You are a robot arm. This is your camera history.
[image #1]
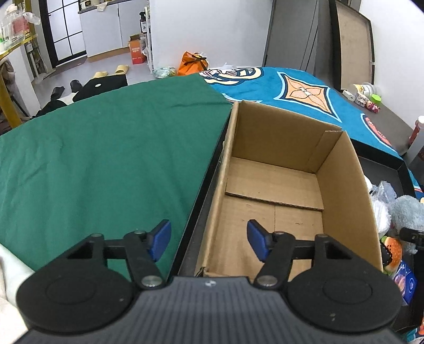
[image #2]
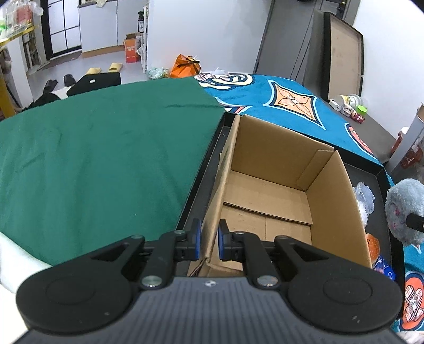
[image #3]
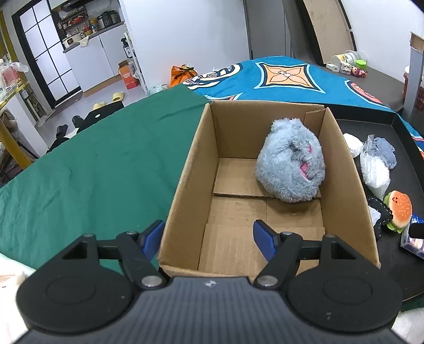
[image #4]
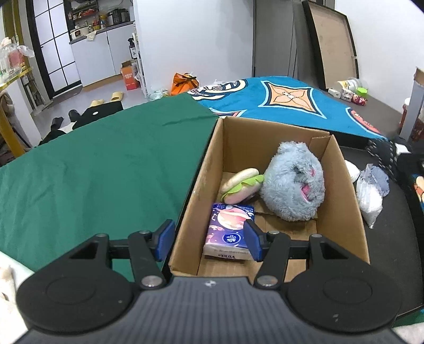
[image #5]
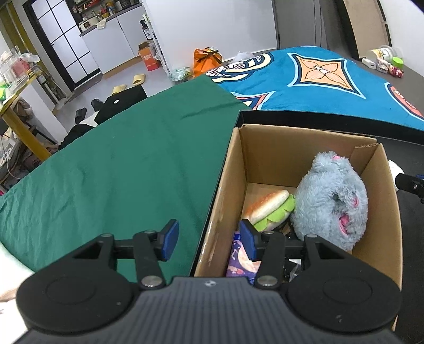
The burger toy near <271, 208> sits 17.0 cm from the camera.
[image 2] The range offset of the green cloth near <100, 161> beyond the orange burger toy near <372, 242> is 8.5 cm.
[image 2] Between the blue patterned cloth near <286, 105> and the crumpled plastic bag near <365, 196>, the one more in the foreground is the crumpled plastic bag.
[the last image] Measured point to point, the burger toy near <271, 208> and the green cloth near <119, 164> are 31.7 cm apart.
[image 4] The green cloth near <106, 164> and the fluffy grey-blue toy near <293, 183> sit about 34.5 cm from each other.
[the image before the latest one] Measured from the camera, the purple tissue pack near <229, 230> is 20.0 cm away.
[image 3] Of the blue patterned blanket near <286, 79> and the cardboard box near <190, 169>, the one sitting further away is the blue patterned blanket.
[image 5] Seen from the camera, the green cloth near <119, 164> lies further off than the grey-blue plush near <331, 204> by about 22.3 cm.
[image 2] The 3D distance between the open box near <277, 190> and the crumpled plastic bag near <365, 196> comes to 20.8 cm.
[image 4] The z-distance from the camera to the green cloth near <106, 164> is 36.5 cm.
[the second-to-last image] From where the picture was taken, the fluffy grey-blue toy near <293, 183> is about 20.5 cm away.
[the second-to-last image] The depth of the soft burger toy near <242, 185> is 21.8 cm.
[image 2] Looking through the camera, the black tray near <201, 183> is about 28.5 cm away.
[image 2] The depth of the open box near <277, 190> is 27.6 cm.
